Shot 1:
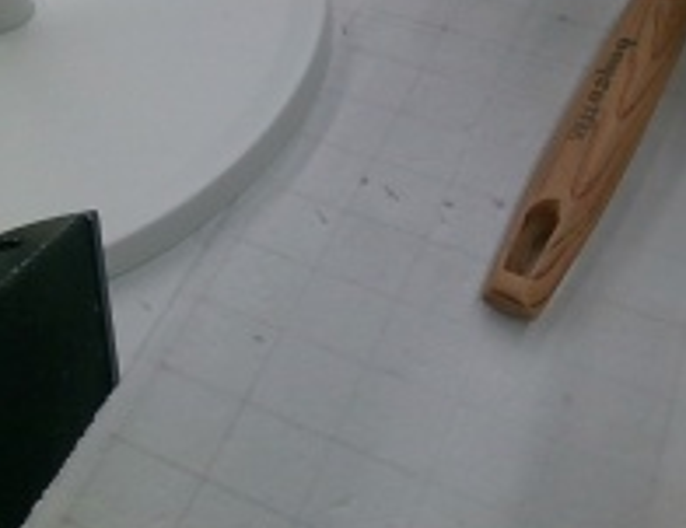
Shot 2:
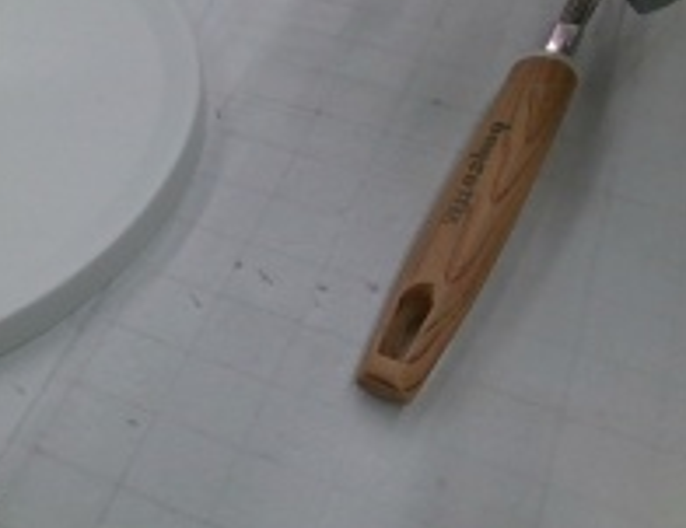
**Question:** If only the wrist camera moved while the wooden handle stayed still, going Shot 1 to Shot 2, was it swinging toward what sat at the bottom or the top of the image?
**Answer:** The top

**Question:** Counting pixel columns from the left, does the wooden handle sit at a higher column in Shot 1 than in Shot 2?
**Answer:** Yes

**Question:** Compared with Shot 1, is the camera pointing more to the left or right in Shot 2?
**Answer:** Right

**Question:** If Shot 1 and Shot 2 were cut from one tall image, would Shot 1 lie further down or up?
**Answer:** Down

